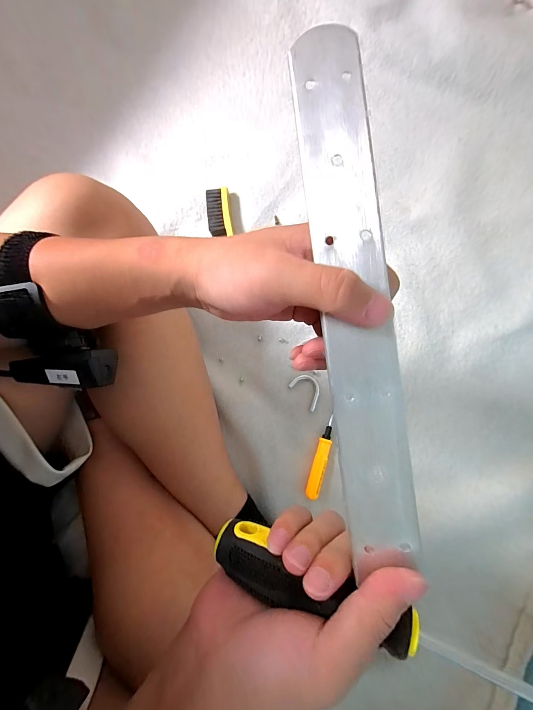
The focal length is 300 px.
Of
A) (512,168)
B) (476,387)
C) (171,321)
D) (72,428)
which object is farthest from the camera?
(512,168)

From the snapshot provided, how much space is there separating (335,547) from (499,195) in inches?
20.37

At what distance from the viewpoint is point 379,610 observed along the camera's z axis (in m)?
0.130

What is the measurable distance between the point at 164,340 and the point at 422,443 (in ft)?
1.023

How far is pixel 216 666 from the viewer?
13.8 cm

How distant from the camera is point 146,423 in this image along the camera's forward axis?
283 millimetres

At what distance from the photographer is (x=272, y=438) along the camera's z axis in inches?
14.01

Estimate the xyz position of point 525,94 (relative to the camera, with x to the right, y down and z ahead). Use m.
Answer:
(0.389, -0.392, 0.446)

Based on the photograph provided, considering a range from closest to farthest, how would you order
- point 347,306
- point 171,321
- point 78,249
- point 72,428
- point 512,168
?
point 347,306
point 78,249
point 171,321
point 72,428
point 512,168

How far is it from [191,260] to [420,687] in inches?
17.59

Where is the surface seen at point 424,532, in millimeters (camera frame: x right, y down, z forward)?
(166, 186, 312)

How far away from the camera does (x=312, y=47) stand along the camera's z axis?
139 mm

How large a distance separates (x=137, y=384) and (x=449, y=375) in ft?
1.181

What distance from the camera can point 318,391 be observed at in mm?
372

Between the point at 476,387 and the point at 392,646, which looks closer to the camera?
the point at 392,646

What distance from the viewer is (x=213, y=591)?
16.7cm

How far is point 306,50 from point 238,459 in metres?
0.345

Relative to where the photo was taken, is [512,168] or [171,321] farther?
[512,168]

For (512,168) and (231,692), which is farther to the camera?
(512,168)

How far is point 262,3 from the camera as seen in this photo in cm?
47.3

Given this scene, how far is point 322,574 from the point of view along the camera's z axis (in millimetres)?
142

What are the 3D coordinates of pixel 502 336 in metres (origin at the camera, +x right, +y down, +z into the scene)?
(0.295, -0.024, 0.371)
